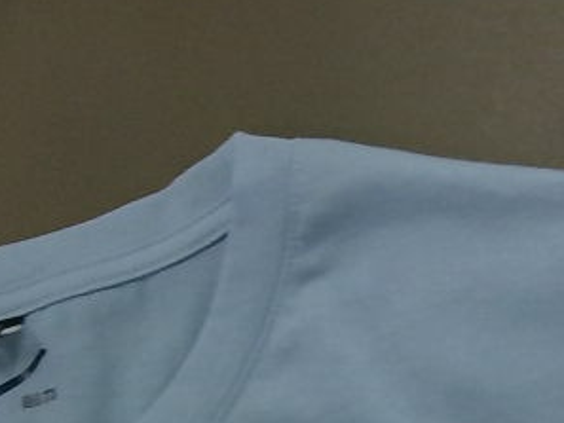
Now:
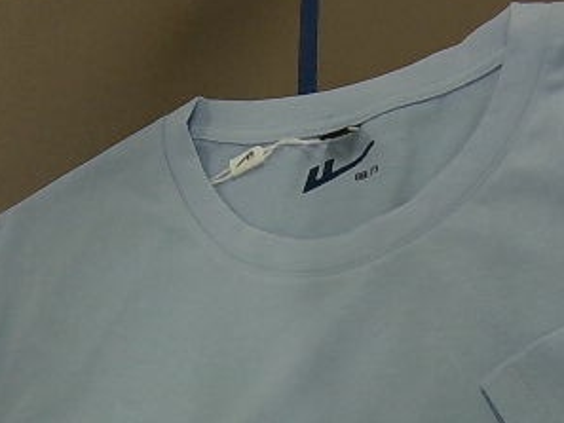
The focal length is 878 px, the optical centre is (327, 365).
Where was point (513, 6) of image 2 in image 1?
[238, 140]
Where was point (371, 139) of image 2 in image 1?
[41, 345]
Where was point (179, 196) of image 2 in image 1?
out of view
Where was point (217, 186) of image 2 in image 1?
out of view
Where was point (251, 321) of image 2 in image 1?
out of view
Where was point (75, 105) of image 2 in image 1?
out of view
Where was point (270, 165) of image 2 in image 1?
out of view
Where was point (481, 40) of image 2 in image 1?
[197, 188]
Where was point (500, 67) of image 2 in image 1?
[228, 234]
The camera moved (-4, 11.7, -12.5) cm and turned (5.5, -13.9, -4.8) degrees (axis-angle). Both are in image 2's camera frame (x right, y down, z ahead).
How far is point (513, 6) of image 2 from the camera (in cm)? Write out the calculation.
In image 1: (238, 140)
Lens distortion: small
Corrected for the turn = (238, 140) rotated by (-5.5, 13.9, 4.8) degrees = (467, 229)
Disparity in y = 229 - 6 = 223 px
Pixels from centre = 229 - 365 = -136 px
Depth = (focal length * move down - pixels from centre * move ahead) / disparity = (878 * 11.7 - (-136) * (-12.5)) / 223 = (10272.6 - 1700) / 223 = 8572.6 / 223 = 38.4 cm
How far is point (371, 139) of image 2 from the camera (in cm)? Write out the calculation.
In image 1: (41, 345)
Lens distortion: small
Corrected for the turn = (41, 345) rotated by (-5.5, 13.9, 4.8) degrees = (262, 415)
Disparity in y = 415 - 139 = 276 px
Pixels from centre = 415 - 365 = 50 px
Depth = (focal length * move down - pixels from centre * move ahead) / disparity = (878 * 11.7 - 50 * (-12.5)) / 276 = (10272.6 - (-625)) / 276 = 10897.6 / 276 = 39.5 cm
